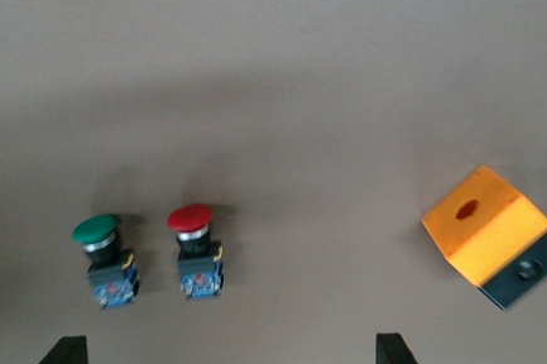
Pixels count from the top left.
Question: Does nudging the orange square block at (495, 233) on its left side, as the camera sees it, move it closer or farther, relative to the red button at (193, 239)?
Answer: farther

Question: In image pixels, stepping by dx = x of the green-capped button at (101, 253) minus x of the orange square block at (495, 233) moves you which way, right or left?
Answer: left

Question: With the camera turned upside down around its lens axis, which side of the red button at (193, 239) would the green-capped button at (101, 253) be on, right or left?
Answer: right

